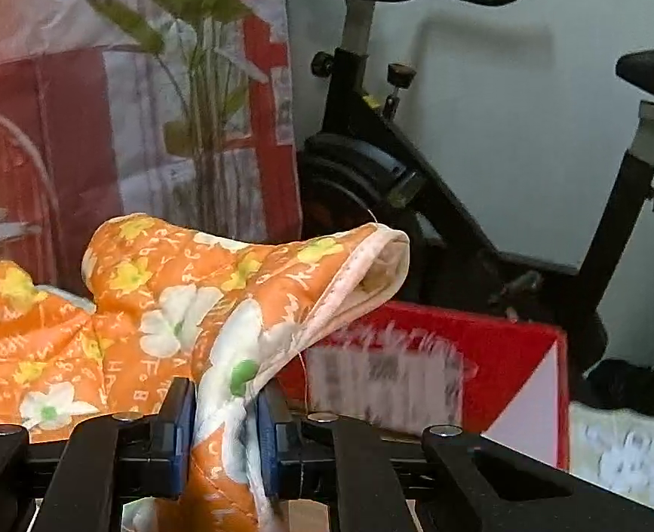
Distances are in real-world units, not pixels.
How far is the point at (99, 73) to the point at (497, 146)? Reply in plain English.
They're about 34.5 inches apart.
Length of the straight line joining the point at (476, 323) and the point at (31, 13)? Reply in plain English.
Roughly 24.7 inches in a straight line.
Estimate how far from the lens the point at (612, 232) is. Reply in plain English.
34.3 inches from the camera.
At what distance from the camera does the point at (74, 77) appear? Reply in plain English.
It's about 26.4 inches away.
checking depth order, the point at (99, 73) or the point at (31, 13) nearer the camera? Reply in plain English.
The point at (31, 13) is nearer the lens.
